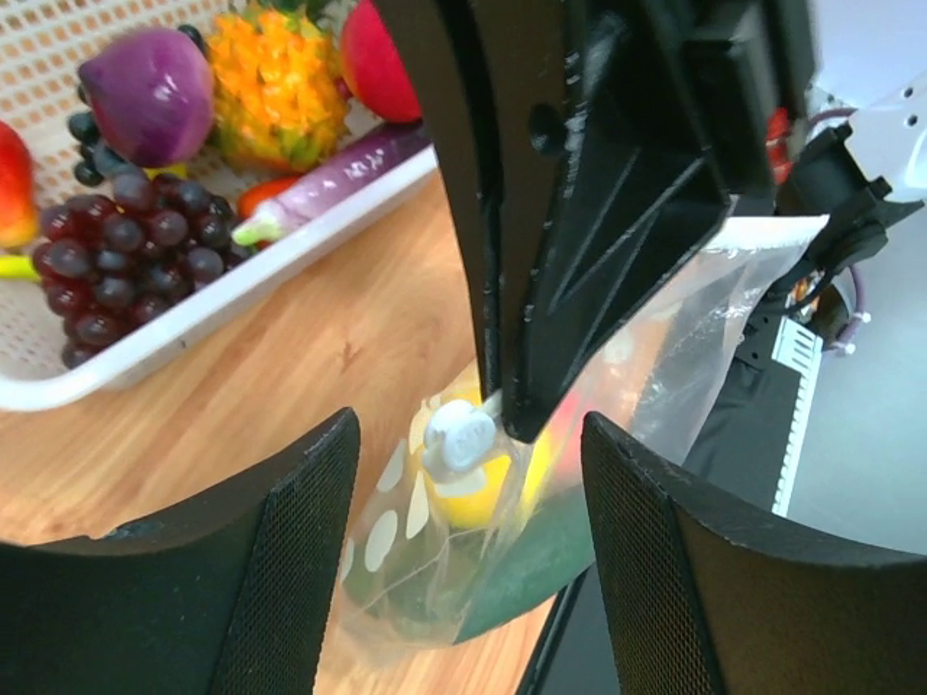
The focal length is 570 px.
### Would tapping the white basket at pixel (47, 36) from the left move it closer to the middle of the image?
yes

### Is the pixel column number of the white basket at pixel (47, 36) lower than that of the image's centre column?
yes

